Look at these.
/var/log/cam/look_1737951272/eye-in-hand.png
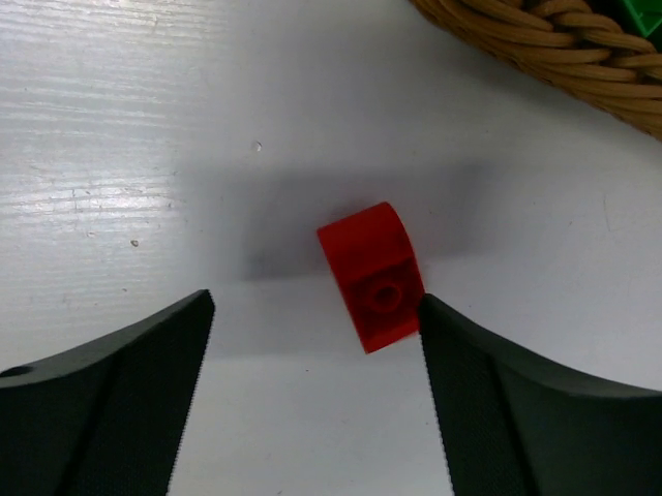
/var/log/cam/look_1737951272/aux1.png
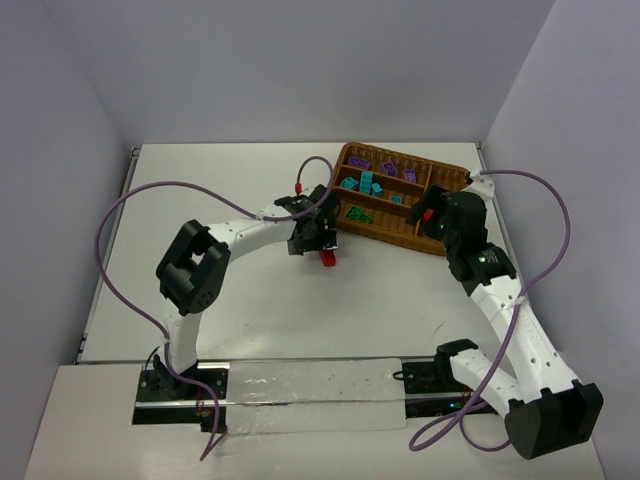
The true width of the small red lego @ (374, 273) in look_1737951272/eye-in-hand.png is 0.032 m.
